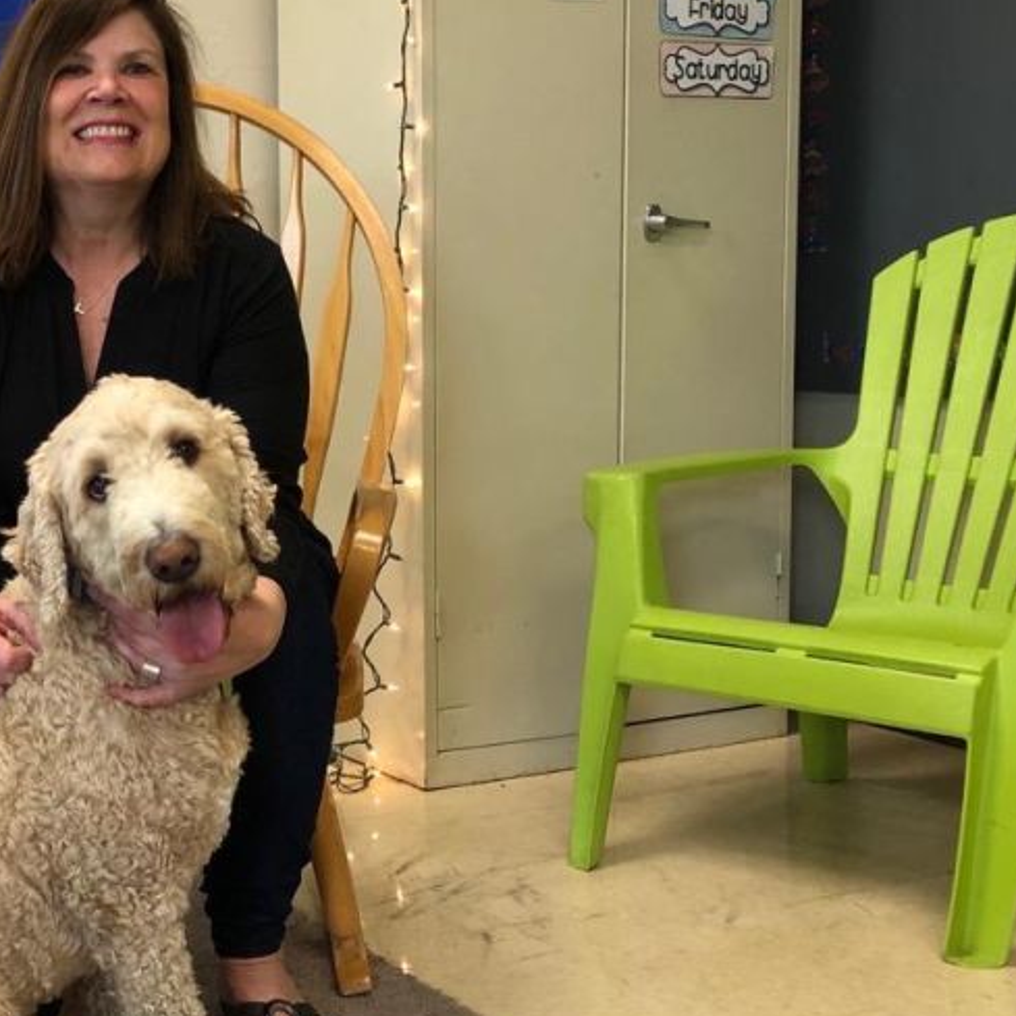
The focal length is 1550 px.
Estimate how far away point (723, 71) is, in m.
2.824
